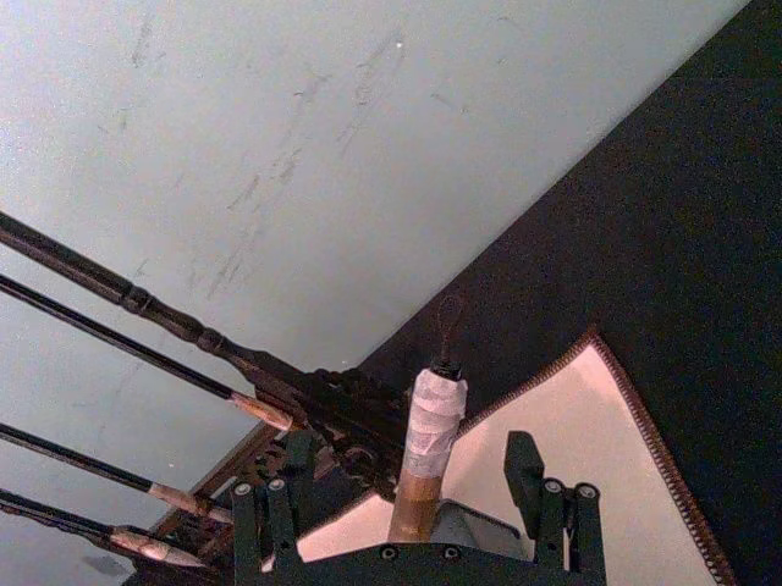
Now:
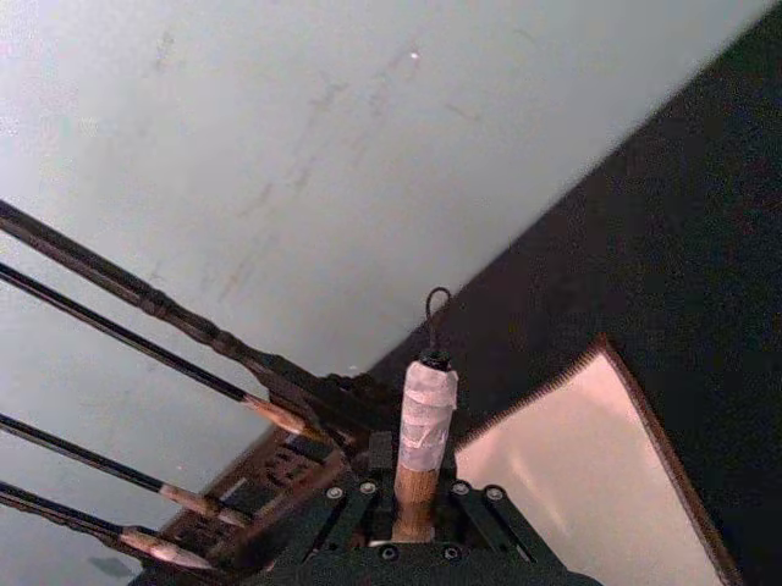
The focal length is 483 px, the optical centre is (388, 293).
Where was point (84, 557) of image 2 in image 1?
[78, 557]
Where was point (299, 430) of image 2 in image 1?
[288, 427]
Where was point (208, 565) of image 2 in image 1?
[200, 563]
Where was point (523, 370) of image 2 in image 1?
[513, 362]
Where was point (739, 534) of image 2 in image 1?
[727, 523]
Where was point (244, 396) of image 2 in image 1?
[231, 393]
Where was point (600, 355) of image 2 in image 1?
[590, 348]
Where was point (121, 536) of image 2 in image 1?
[111, 536]
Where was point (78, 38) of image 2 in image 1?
[53, 29]
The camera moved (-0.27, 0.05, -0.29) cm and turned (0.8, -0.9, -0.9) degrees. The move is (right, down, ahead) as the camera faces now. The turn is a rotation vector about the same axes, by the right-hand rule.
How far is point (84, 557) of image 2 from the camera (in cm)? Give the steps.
Match in image 1: (78, 557)
Lens distortion: small
Corrected for the turn = (78, 557) rotated by (-0.8, 0.9, 0.9) degrees = (82, 558)
Parallax in x = 82 − 84 = -2 px, too small to triangulate
Estimated depth ≈ 75.4 cm
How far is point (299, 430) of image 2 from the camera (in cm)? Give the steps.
Match in image 1: (288, 427)
Lens distortion: small
Corrected for the turn = (288, 427) rotated by (-0.8, 0.9, 0.9) degrees = (293, 432)
Parallax in x = 293 − 299 = -6 px, too small to triangulate
Estimated depth ≈ 27.3 cm
